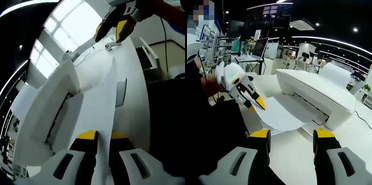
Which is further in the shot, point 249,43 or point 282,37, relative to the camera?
point 282,37

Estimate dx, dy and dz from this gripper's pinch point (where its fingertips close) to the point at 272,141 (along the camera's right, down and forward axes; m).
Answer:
(-0.057, 0.095, 0.096)

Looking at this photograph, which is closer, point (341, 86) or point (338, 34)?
point (341, 86)

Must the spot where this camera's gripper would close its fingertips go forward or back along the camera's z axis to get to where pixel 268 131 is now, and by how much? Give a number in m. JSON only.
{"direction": "back", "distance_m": 0.025}

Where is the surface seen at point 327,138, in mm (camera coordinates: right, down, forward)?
(50, 50, 66)

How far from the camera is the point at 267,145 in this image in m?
0.076

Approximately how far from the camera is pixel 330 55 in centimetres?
433.3

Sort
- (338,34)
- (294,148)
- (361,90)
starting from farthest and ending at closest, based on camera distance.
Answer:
(338,34), (361,90), (294,148)

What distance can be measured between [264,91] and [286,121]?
294mm

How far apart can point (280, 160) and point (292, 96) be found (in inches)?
13.66

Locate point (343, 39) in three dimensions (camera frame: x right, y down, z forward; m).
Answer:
(2.883, -2.600, 2.310)

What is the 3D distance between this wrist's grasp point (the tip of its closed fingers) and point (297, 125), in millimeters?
139

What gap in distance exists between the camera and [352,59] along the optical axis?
3.523 m

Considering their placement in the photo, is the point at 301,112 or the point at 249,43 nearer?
the point at 301,112

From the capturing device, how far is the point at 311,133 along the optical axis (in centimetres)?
23.8

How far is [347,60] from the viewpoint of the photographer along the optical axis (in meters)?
3.792

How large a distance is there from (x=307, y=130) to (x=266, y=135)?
0.214 meters

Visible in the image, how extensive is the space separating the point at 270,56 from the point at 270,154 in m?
2.950

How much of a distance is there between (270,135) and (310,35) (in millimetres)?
4985

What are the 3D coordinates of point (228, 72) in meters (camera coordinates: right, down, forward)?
(-0.136, -0.050, 0.176)

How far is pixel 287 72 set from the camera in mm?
383

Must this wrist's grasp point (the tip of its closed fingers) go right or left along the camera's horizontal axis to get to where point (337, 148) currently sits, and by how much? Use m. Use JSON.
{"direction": "right", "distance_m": 0.018}

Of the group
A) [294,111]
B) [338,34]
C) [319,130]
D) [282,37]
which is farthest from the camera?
[282,37]

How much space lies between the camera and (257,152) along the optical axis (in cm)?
5.5

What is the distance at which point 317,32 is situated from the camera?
2961mm

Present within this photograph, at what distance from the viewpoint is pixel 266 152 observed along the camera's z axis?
6.7 cm

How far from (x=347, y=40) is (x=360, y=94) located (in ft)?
8.519
